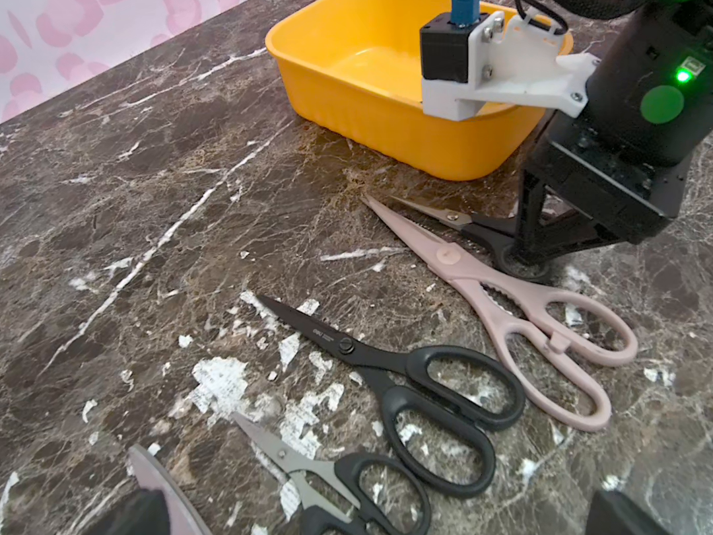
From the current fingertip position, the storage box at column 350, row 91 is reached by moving 0.7 inches to the left, 1.7 inches up and 11.7 inches forward.
